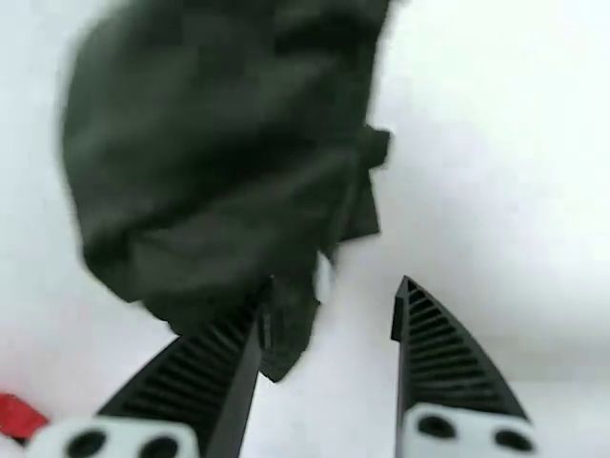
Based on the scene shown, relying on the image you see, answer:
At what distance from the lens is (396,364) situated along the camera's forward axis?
24.7 cm

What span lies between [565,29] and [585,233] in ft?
0.332

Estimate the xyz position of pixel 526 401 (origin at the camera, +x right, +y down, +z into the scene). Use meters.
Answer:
(0.125, 0.097, 0.244)

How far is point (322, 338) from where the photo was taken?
24.8 cm

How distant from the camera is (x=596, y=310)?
0.230 metres

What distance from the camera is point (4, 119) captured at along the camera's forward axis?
241mm

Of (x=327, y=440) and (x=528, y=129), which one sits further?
(x=327, y=440)

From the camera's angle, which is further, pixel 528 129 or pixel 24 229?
pixel 24 229

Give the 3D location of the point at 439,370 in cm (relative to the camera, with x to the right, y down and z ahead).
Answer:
(2.9, 3.0, 9.1)

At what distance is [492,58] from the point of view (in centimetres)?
21.2

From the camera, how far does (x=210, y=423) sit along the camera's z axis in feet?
0.264

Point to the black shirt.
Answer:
(219, 152)

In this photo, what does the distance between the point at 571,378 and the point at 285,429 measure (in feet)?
0.544

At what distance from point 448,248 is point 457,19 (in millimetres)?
114

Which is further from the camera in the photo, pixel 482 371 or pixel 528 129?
pixel 528 129

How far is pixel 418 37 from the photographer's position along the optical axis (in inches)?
8.41

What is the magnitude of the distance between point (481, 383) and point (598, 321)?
0.188 m

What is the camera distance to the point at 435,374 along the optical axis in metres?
0.090
